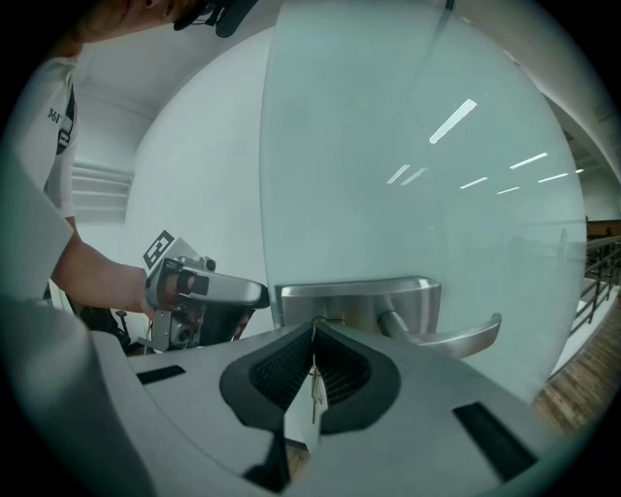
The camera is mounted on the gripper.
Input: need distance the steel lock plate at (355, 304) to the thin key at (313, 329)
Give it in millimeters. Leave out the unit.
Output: 62
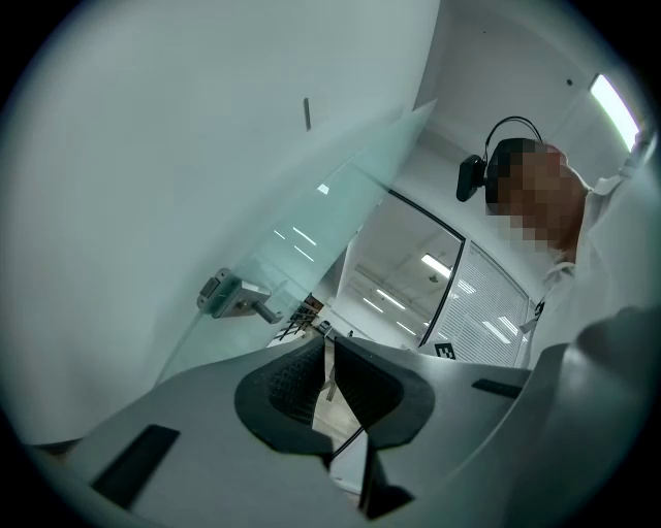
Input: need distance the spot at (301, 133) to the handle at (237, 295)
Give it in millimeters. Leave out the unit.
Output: 392
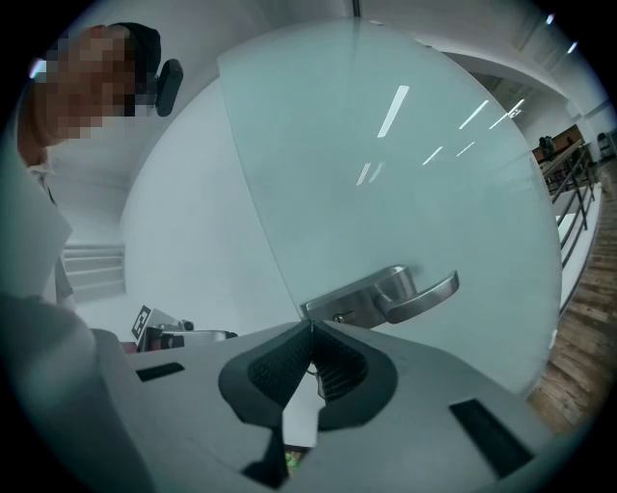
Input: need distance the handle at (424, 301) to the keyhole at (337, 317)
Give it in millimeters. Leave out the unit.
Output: 118
